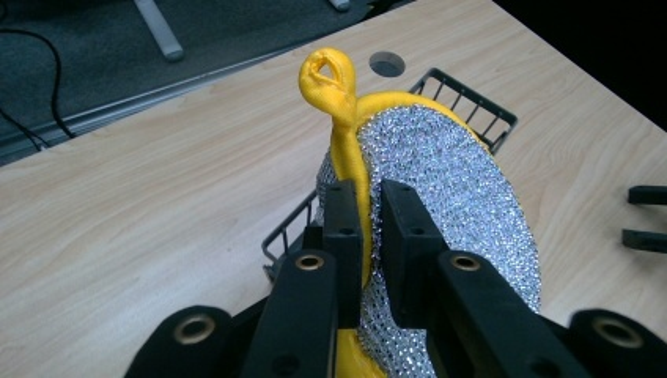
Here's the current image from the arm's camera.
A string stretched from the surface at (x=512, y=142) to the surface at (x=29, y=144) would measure 1.354 m.
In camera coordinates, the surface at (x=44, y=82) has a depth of 1.184 m.
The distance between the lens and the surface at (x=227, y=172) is 0.361 m.
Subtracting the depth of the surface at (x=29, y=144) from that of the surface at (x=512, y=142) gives -0.653 m.
